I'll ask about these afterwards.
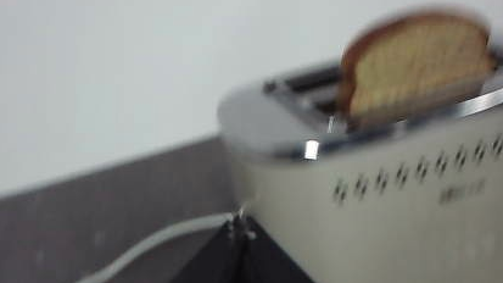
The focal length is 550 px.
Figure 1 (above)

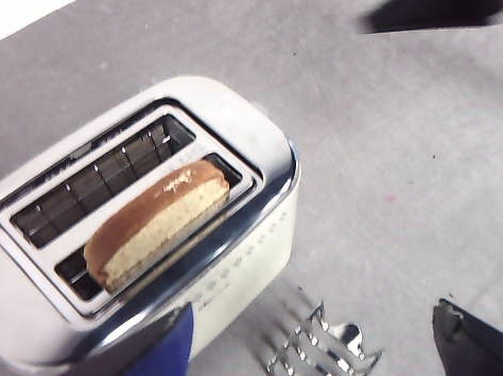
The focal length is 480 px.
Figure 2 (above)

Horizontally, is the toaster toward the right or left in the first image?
Right
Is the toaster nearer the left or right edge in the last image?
Left
